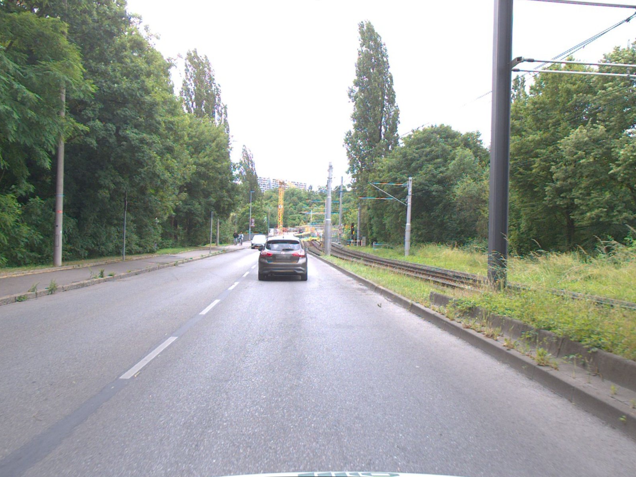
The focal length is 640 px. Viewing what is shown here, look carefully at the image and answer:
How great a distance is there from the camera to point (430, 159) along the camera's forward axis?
63206 millimetres

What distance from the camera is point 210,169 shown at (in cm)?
5521

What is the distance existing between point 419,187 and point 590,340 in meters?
54.7

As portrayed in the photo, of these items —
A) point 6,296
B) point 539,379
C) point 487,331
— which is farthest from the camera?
point 6,296

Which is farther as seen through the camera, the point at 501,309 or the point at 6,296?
the point at 6,296

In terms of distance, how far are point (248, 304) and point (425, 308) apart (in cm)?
436

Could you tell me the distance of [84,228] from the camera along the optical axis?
30.2 m

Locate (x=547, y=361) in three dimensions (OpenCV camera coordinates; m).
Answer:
(2.61, 1.34, 7.34)

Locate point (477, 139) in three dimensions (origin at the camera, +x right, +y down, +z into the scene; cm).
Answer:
(1627, -961, 6528)

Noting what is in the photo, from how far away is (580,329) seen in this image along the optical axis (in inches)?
297

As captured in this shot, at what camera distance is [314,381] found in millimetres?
7047

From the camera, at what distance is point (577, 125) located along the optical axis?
39.4 meters

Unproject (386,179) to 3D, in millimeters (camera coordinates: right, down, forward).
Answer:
(6950, -5733, 64846)

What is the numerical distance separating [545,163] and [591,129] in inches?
138

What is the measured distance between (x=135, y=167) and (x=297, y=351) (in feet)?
77.2

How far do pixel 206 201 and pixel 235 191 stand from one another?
3.06 metres

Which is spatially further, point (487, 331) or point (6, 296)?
point (6, 296)

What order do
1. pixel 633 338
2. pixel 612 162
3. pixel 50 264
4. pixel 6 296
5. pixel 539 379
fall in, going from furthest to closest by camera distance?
pixel 612 162, pixel 50 264, pixel 6 296, pixel 539 379, pixel 633 338

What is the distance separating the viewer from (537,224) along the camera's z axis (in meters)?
47.3

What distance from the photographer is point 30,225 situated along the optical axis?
86.6 ft

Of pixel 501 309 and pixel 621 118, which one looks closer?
pixel 501 309

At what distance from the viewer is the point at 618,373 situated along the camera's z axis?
645 centimetres

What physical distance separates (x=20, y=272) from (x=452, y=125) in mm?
52088
